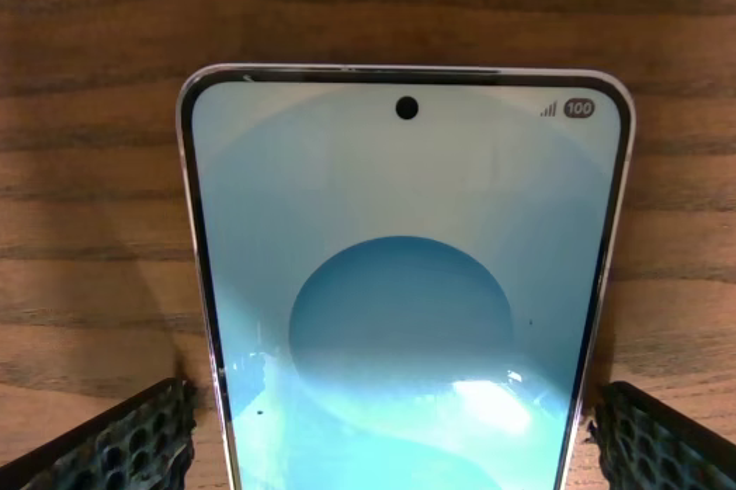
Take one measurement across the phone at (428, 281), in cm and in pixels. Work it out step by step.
True span ≈ 7.2 cm
Opposite edges: (200, 281), (604, 281)
Span in the image = 604 - 200 = 404 px
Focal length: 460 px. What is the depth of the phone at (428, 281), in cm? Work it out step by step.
Depth = focal length * true span / span in the image = 460 * 7.2 / 404 = 8.2 cm
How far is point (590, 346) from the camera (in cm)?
8.8
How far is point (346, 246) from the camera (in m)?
0.08
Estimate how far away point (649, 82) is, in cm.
7.5
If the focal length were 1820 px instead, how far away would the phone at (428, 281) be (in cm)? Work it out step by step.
Depth = focal length * true span / span in the image = 1820 * 7.2 / 404 = 32.4 cm
